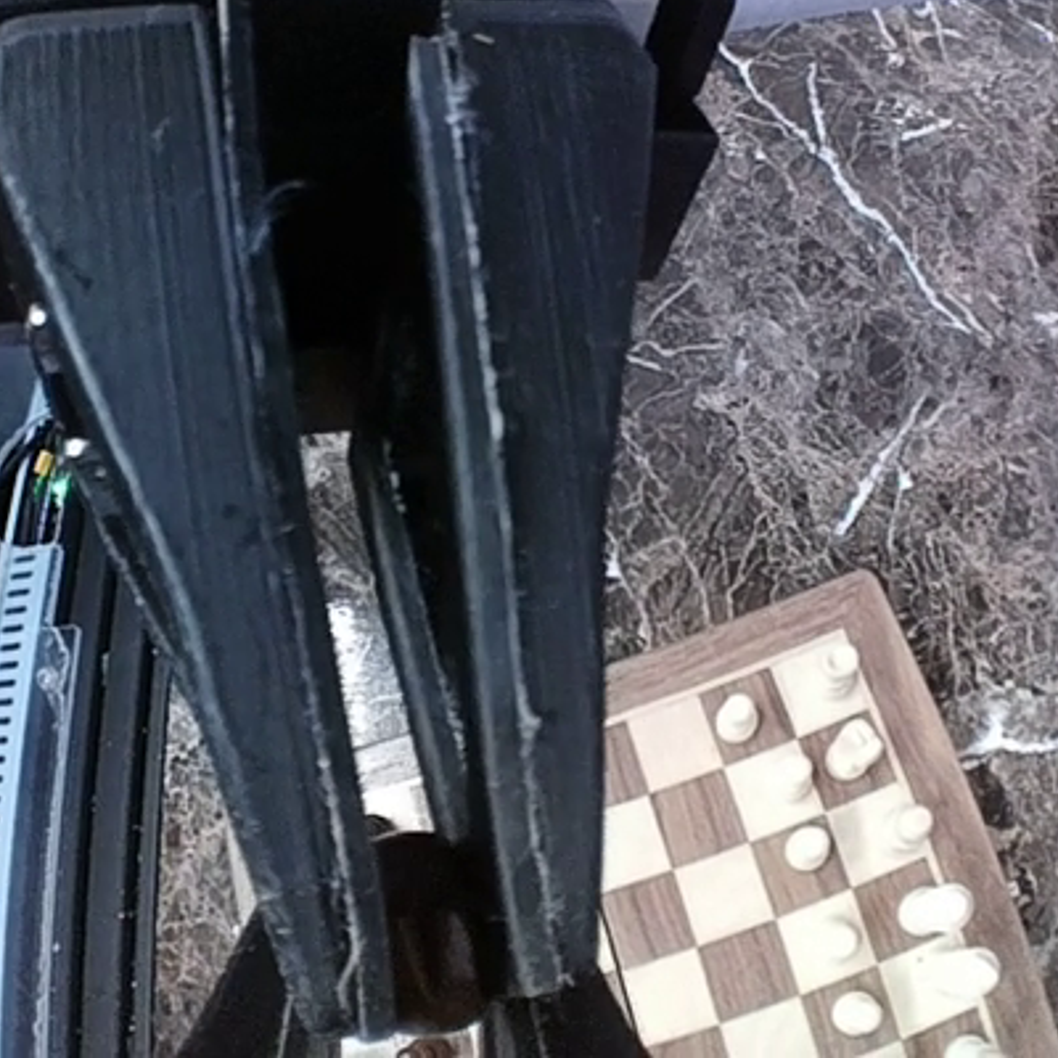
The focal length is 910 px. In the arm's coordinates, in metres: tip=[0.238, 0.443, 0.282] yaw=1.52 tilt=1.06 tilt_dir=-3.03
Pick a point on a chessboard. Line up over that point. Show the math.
Chessboard: pixel (805, 892)
Going straight down, the gripper lands at: (409, 885)
Error right in the picture ≈ 0.075 m
Error up in the picture ≈ 0.005 m
Picture right, in the arm's axes = (cos(yaw), sin(yaw)) = (cos(1.52), sin(1.52)) = (0.051, 0.999)
Picture up, in the arm's axes = (-sin(yaw), cos(yaw)) = (-0.999, 0.051)
Move = error right × picture right + error up × picture up = 0.075 × (0.051, 0.999) + 0.005 × (-0.999, 0.051) = (-0.001, 0.075) m
Goal = tip + move = (0.238, 0.443) + (-0.001, 0.075) = (0.237, 0.518) m
Distance to move = √((-0.001)² + 0.075²) = 0.075 m
Lined up already (within 0.02 m)? 0.075 ≥ 0.02, so no
